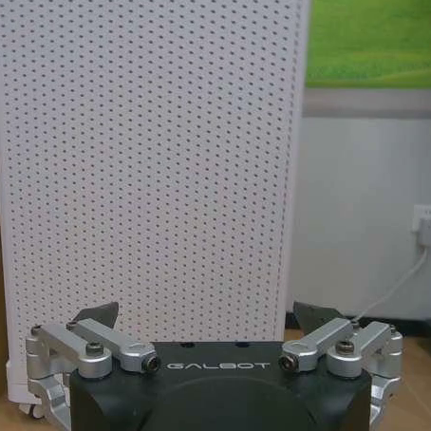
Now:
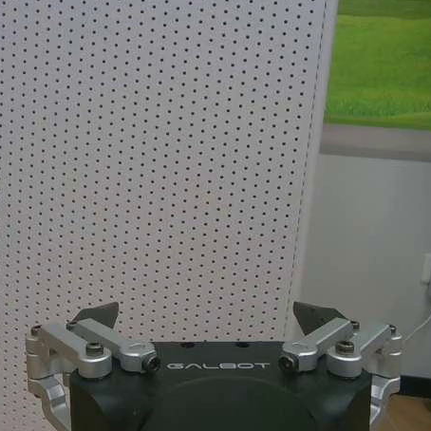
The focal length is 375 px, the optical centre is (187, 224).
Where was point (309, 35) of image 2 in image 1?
[287, 7]
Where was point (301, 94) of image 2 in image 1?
[283, 59]
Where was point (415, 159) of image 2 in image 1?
[401, 117]
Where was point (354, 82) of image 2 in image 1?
[341, 47]
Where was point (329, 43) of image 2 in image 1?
[306, 12]
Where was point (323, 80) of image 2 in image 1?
[302, 46]
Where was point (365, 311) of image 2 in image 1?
[359, 262]
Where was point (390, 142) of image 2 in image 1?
[377, 103]
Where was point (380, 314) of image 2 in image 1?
[374, 263]
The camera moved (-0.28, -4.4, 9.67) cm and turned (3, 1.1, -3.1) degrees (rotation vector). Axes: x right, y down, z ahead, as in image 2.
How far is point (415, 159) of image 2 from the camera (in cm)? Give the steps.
Same point in image 1: (401, 117)
Lens distortion: small
Without the rotation = (401, 117) rotated by (-3, -1.1, 3.1) degrees = (394, 150)
Disparity in x = 394 − 415 = -21 px
Pixels from centre = 394 − 187 = 207 px
Depth = (focal length × move right − pixels from centre × move ahead) / disparity = (375 × (-0.28) − 207 × 9.67) / (-21) = (-105 − 2001.69) / (-21) = -2106.69 / (-21) = 100.3 cm
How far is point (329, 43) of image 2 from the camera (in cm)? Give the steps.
Same point in image 1: (306, 12)
Lens distortion: small
Without the rotation = (306, 12) rotated by (-3, -1.1, 3.1) degrees = (305, 45)
Disparity in x = 305 − 329 = -24 px
Pixels from centre = 305 − 187 = 118 px
Depth = (focal length × move right − pixels from centre × move ahead) / disparity = (375 × (-0.28) − 118 × 9.67) / (-24) = (-105 − 1141.06) / (-24) = -1246.06 / (-24) = 51.9 cm
